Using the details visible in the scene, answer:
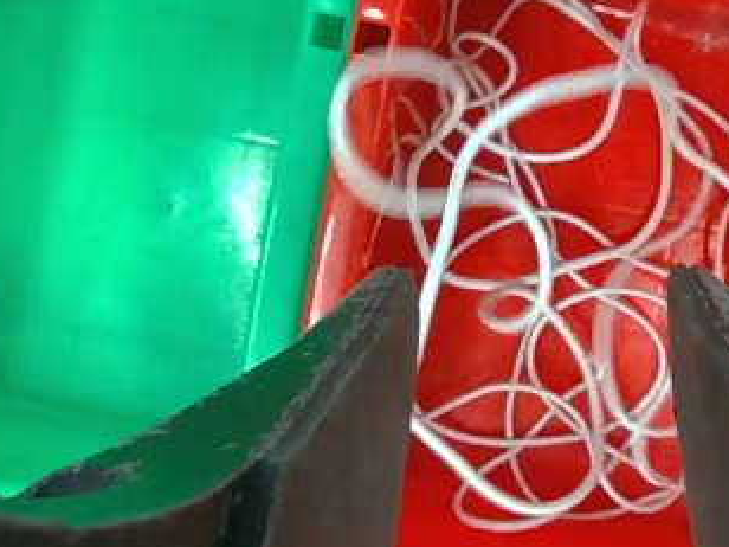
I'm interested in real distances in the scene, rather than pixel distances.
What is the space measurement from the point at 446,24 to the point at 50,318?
0.146 meters

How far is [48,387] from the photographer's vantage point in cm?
31.8

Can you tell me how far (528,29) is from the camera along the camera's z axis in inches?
10.47

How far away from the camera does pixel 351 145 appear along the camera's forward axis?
211 mm

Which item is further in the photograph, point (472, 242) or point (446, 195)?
point (472, 242)

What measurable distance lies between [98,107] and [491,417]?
140mm

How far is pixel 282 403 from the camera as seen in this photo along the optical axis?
3.81 inches

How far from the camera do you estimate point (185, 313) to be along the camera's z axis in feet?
1.006

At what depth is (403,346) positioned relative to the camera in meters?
0.122

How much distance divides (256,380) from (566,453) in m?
0.195

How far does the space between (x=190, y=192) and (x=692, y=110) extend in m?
0.142

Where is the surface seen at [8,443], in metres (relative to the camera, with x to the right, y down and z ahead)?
(-0.091, 0.044, 0.295)

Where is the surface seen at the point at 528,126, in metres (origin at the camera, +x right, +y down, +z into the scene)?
(0.045, -0.039, 0.271)

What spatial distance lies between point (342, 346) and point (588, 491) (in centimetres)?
18.4

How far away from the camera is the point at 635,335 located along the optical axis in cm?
27.4

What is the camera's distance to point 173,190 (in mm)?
302

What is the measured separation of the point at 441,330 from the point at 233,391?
187mm

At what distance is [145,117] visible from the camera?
30.0 cm

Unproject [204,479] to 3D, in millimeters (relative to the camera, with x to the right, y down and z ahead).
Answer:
(-11, 15, 79)
